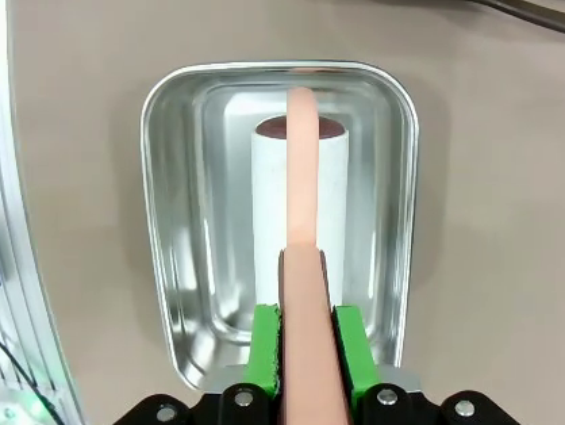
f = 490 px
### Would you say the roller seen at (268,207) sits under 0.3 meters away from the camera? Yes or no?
yes

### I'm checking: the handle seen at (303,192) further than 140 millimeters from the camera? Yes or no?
yes

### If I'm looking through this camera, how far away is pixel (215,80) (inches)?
Depth: 9.8 inches.

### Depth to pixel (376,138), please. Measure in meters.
The depth is 0.256 meters.

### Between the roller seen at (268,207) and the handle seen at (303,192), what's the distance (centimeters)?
~3.1 centimeters

